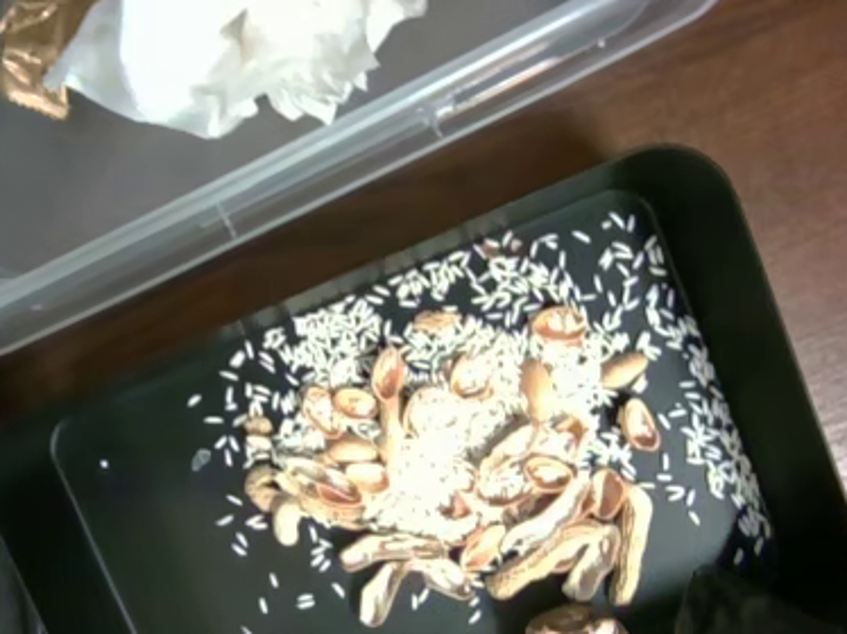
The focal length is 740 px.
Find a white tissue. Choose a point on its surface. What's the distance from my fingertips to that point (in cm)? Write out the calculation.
Where the fingertips would meet: at (323, 601), depth ≈ 9.5 cm
White tissue: at (268, 26), depth ≈ 21.3 cm
Ahead = object depth - fingertip depth = 21.3 - 9.5 = 11.8 cm
Right of the fingertips ≈ -1.6 cm
Down from the fingertips ≈ -12.3 cm
Distance = √(ahead² + right² + down²) = √(11.8² + (-1.6)² + (-12.3)²) = 17.1 cm
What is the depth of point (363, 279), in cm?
28.1
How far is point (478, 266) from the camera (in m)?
0.28
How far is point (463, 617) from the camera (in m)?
0.29
